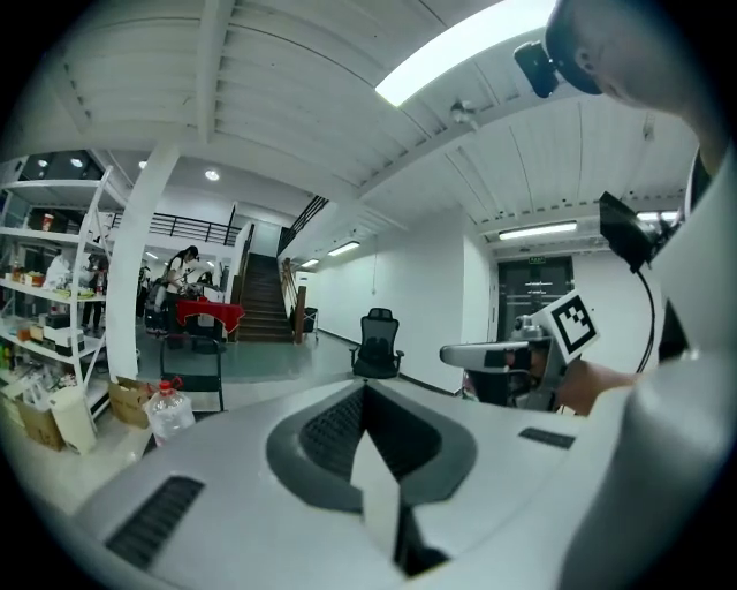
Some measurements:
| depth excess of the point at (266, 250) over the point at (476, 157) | 6.15 m |
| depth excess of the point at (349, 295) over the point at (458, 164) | 2.86 m |
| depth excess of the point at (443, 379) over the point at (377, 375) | 0.51 m |
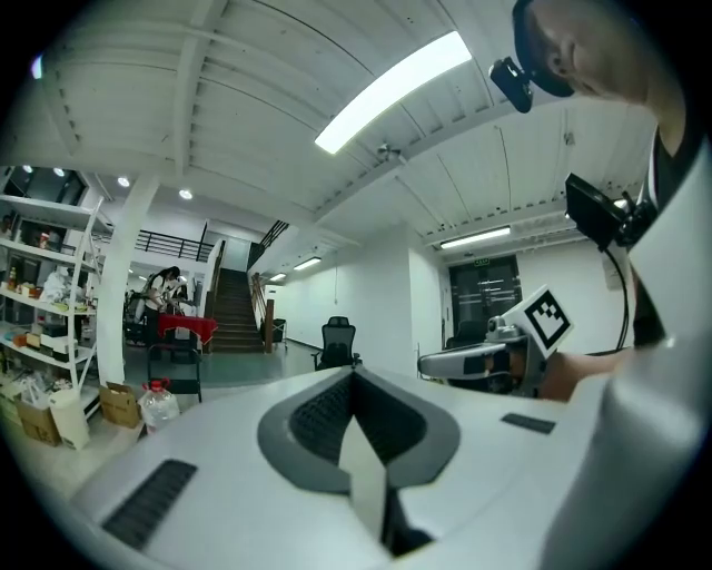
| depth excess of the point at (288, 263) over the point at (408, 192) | 3.07 m |
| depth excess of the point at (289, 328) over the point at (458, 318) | 1.33 m |
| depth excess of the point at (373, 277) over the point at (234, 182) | 1.43 m |
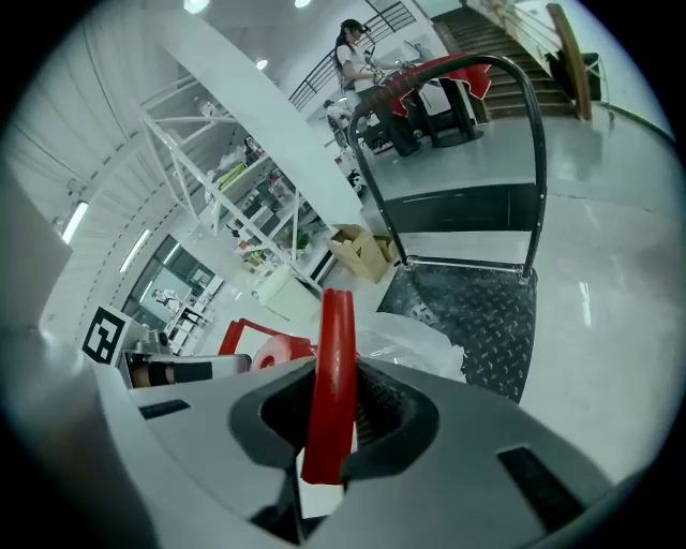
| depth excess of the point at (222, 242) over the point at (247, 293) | 1.92 m |
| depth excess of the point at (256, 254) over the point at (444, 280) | 1.65 m |
